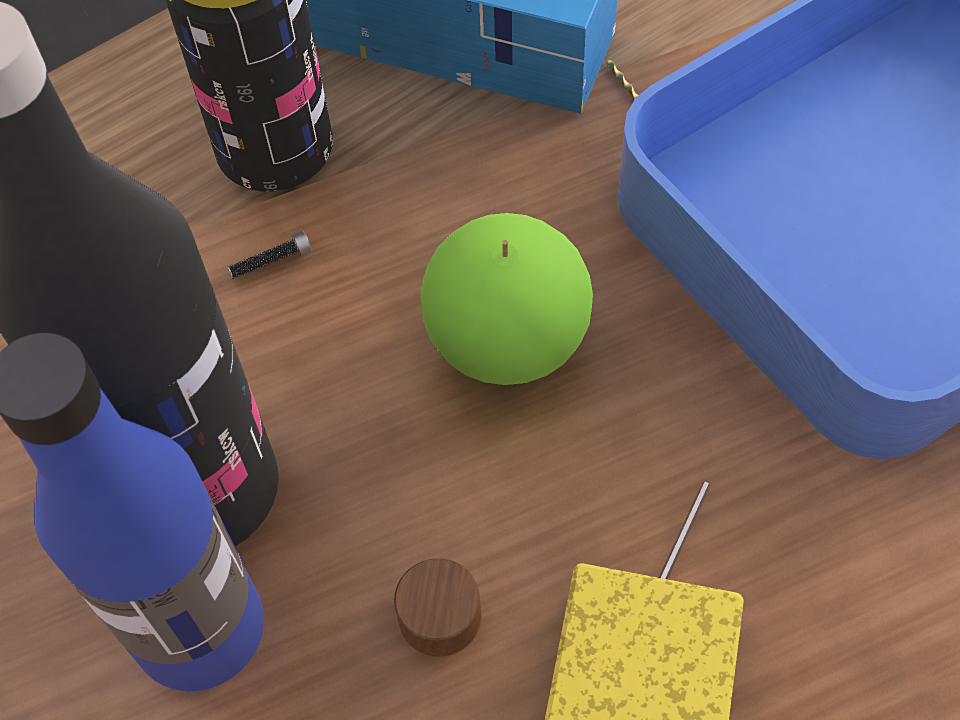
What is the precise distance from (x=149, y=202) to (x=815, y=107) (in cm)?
41.3

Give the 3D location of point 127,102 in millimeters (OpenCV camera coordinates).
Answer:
(-198, -145, 763)

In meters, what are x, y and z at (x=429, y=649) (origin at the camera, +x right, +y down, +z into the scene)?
(-0.022, 0.126, 0.591)

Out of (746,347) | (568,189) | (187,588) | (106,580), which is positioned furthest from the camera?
(568,189)

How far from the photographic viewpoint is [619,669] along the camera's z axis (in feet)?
1.824

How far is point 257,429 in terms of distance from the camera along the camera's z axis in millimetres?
594

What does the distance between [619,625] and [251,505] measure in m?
0.174

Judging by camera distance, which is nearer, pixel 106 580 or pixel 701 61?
pixel 106 580

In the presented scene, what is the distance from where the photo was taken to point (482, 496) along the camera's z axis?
25.07 inches

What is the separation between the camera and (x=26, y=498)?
643mm

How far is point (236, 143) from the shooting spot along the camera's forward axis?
27.14 inches

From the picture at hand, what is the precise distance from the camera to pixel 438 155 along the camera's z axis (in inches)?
29.04

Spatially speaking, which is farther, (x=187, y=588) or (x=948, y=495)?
(x=948, y=495)

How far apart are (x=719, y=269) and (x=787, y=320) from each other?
47mm

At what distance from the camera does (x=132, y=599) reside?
494 millimetres

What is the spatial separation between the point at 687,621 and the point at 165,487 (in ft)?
0.743

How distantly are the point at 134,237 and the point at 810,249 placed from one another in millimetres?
374

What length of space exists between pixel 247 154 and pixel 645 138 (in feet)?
0.675

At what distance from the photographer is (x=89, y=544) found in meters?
0.463

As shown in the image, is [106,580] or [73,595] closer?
[106,580]

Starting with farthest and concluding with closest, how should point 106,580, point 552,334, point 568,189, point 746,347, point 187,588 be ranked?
point 568,189
point 746,347
point 552,334
point 187,588
point 106,580

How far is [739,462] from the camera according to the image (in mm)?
641

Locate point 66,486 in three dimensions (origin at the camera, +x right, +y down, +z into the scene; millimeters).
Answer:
(-135, 41, 442)
